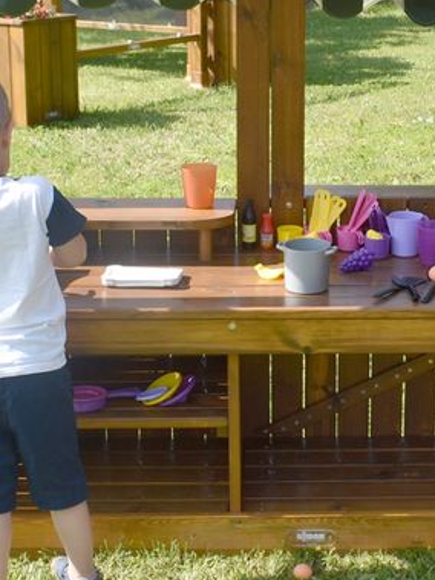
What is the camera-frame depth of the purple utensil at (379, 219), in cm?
490.2
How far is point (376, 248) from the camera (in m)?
4.758
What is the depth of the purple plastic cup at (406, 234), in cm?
479.3
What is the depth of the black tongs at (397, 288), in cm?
433.2
